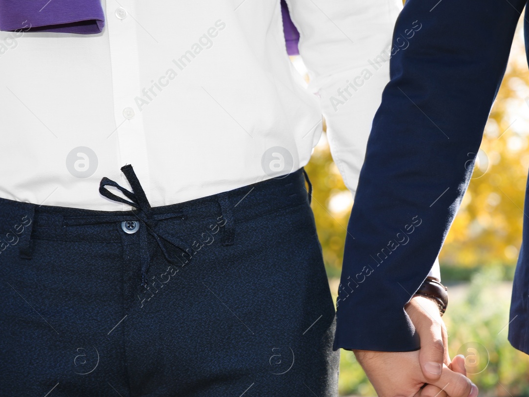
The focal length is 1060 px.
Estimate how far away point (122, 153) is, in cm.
106.4
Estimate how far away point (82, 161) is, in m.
1.060
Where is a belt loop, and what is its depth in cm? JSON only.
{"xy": [28, 239], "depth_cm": 104.7}
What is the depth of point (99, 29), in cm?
105.5
